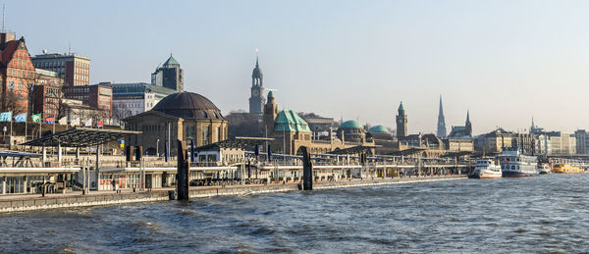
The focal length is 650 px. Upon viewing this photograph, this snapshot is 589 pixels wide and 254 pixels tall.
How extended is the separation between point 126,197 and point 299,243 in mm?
30120

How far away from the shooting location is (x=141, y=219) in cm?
5941

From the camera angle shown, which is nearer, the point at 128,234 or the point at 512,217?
the point at 128,234

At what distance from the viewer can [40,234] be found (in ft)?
159

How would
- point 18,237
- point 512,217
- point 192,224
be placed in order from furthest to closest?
point 512,217 → point 192,224 → point 18,237

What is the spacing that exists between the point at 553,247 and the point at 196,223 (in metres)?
30.2

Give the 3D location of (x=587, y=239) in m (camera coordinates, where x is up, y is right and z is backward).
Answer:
(-9.11, 23.65, -52.19)

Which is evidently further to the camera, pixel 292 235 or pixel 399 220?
pixel 399 220

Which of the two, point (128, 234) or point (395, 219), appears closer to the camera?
point (128, 234)

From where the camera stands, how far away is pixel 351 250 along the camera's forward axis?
151 ft

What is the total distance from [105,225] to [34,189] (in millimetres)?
21548

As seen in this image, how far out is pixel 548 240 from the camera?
52.0 meters

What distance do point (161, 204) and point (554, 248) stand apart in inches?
1671

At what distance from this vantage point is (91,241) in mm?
47250

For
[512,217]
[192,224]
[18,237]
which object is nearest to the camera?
[18,237]

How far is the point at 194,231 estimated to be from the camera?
5381 centimetres

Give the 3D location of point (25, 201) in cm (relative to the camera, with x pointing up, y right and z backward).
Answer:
(-701, -2533, -6078)

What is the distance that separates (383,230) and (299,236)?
8.39 m

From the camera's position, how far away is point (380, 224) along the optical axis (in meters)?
61.7

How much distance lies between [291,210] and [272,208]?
8.16ft

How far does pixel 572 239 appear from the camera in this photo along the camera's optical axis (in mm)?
52250

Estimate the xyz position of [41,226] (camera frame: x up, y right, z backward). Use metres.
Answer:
(-8.03, -20.47, -52.38)

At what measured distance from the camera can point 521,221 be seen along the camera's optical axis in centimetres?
6512
